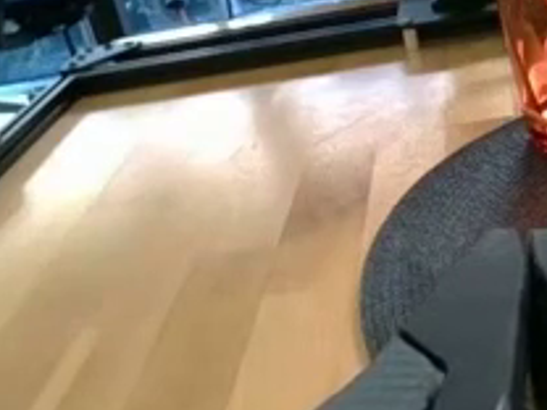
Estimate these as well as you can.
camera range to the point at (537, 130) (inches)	20.0
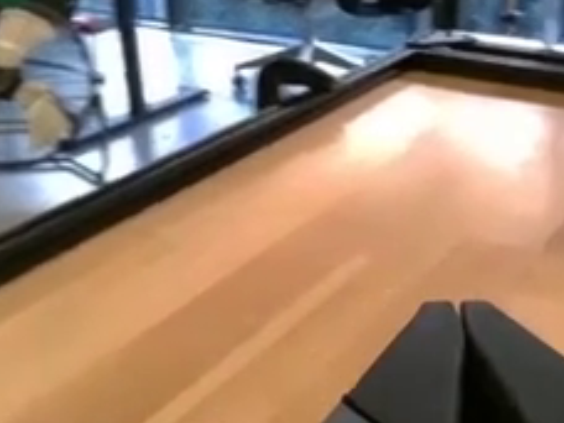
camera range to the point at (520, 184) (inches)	22.7
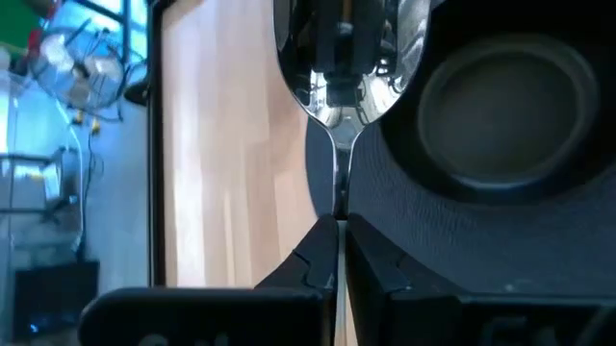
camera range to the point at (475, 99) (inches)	10.7
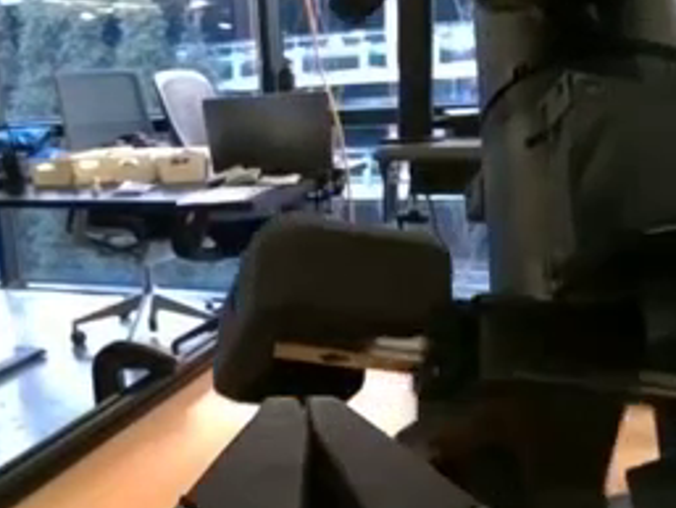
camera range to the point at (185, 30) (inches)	151.4
